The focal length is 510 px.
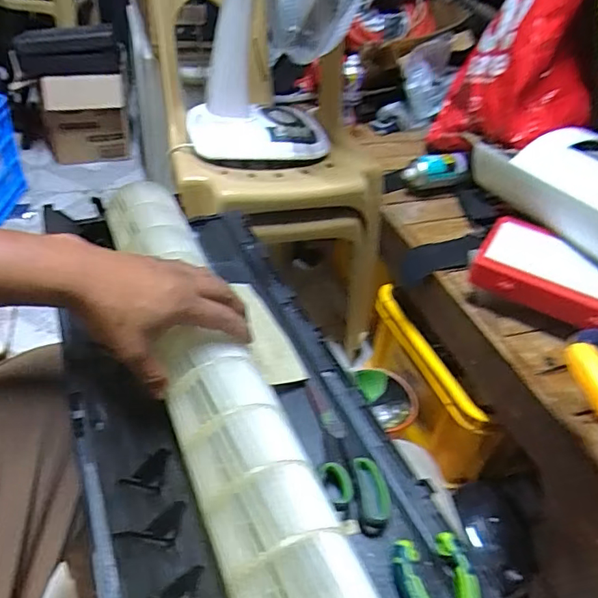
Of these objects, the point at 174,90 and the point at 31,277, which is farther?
the point at 174,90

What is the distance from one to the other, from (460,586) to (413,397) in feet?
1.937

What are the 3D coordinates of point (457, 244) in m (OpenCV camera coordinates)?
(0.277, -0.095, 0.914)

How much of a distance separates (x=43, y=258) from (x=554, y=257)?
0.706 metres

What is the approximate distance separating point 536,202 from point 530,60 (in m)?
0.240

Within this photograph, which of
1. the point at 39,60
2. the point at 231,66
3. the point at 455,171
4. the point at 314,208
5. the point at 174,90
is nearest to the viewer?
the point at 314,208

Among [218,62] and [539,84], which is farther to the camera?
[218,62]

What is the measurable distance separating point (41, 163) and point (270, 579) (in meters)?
1.991

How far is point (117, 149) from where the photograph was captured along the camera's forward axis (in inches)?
75.13

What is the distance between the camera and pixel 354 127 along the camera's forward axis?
1333 mm

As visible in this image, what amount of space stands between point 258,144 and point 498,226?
45.0 centimetres

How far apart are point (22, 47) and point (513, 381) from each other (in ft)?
6.127

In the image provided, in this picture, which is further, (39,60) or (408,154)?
(39,60)

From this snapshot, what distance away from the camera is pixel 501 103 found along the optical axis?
971 mm

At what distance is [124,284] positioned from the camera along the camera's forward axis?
41.2cm

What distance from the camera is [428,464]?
20.07 inches

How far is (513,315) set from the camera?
2.600 feet

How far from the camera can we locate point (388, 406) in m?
0.981

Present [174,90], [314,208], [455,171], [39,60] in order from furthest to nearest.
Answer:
[39,60], [174,90], [455,171], [314,208]

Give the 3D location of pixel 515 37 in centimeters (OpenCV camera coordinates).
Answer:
(38.5, -46.6, 93.5)

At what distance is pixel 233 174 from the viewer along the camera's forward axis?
94.7 cm

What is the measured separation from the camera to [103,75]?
1697 millimetres

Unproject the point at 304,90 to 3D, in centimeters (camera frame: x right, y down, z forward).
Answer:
(1.4, -56.5, 139.3)
